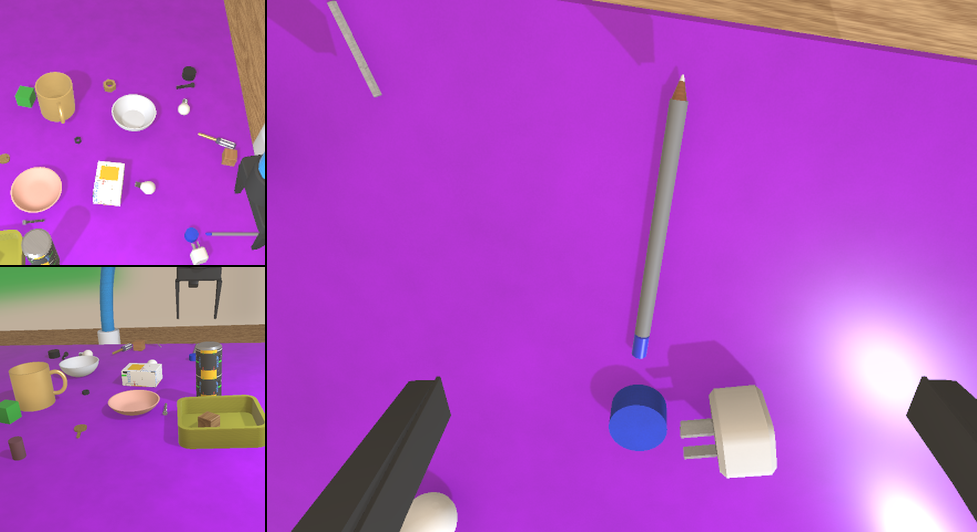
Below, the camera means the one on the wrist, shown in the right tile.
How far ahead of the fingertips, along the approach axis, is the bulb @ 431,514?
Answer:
around 7.2 cm
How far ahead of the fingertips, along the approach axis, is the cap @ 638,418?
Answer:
around 7.8 cm
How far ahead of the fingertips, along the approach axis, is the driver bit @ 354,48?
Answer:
around 11.6 cm
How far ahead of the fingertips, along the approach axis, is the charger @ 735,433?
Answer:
around 6.0 cm
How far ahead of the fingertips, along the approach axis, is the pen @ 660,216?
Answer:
around 9.8 cm
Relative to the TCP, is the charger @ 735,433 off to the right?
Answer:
yep
